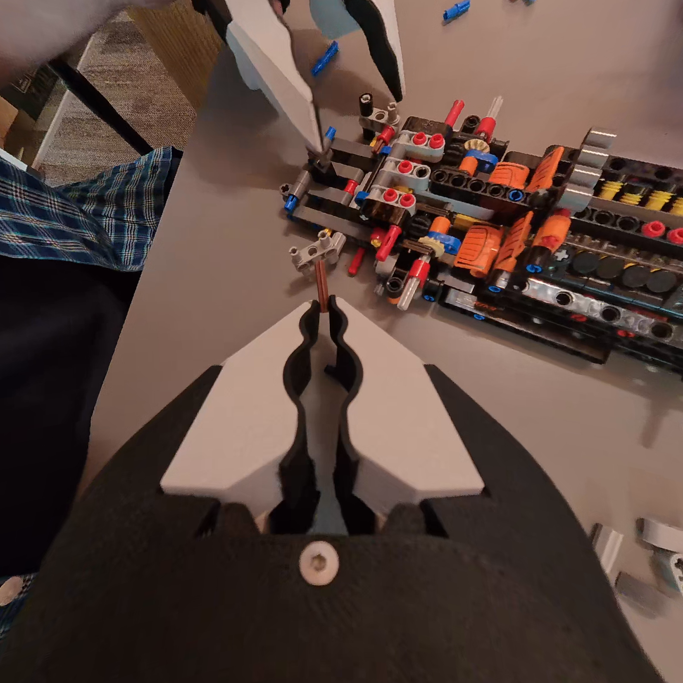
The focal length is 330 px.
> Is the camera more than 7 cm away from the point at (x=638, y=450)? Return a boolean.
true
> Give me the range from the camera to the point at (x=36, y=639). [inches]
Approximately 1.7 in.
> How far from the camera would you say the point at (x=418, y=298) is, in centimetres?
Roughly 17.4 cm.
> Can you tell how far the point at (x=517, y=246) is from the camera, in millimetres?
About 135 mm from the camera.
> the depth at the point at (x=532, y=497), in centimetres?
About 6.6 cm.
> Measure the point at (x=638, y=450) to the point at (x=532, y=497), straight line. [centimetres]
The distance is about 11.8 cm.
